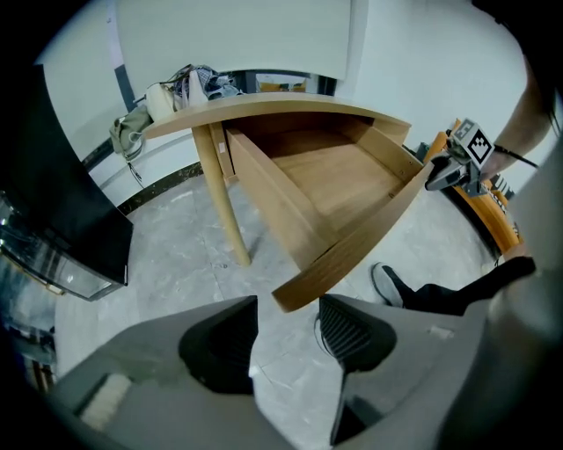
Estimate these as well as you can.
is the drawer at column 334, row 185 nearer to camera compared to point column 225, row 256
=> yes
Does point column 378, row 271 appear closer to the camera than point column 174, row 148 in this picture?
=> yes
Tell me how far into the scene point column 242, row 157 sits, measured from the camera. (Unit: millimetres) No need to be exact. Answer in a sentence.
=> Point column 242, row 157 sits 152 mm from the camera.
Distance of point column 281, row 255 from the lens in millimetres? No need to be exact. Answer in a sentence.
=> The camera is separated from point column 281, row 255 by 481 mm.
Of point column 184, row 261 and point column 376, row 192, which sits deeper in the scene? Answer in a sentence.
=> Between point column 184, row 261 and point column 376, row 192, the object deeper in the scene is point column 184, row 261.
